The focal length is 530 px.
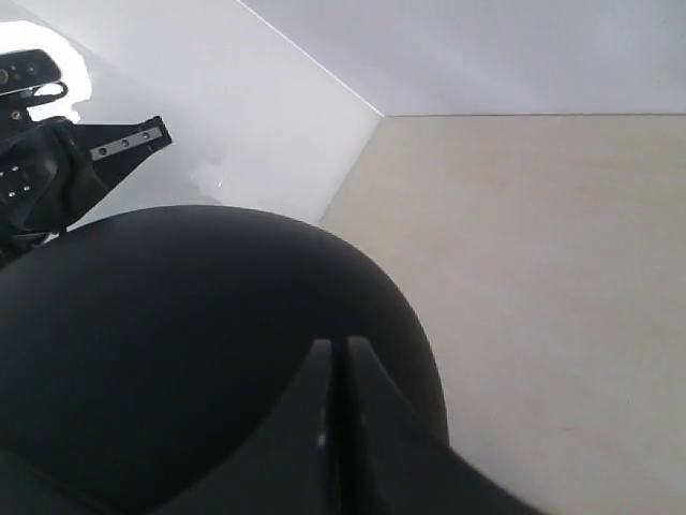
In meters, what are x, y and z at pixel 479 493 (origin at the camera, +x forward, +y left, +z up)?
(0.064, -0.016, -0.031)

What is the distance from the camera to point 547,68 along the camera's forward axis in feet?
1.862

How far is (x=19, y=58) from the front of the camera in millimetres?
354

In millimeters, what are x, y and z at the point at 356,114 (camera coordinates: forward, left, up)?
(1023, -28, 233)

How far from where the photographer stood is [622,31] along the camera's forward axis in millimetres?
444

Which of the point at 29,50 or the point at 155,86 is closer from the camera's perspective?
the point at 29,50

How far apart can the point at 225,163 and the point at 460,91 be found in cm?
41.3

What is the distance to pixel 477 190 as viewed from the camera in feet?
2.329

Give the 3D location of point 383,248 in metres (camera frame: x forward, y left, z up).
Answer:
(0.826, -0.065, -0.022)

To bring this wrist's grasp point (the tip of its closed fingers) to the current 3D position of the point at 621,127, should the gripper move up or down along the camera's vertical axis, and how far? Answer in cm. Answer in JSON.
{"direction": "up", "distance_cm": 14.5}

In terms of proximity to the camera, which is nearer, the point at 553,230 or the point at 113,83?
the point at 553,230

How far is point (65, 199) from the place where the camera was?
313 mm

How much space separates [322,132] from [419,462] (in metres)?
0.953

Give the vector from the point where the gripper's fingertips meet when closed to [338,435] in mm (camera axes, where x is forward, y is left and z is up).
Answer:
(-18, 0, -7)

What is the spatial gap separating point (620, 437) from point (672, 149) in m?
0.271

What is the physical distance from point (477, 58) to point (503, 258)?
0.241 metres

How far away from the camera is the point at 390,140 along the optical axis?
1.036 meters

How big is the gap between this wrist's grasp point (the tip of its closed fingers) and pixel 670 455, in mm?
349

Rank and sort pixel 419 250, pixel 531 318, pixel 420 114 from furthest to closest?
pixel 420 114
pixel 419 250
pixel 531 318

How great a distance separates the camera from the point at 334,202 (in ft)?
3.435

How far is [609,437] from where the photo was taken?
0.401 m

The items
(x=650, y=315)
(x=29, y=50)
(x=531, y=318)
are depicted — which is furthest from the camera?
(x=531, y=318)

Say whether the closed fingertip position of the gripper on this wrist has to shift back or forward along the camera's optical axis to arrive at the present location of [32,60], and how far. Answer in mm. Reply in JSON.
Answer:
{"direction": "forward", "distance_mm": 242}

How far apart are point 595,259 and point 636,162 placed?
109mm

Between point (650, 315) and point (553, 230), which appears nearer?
point (650, 315)

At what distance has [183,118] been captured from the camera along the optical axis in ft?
2.872
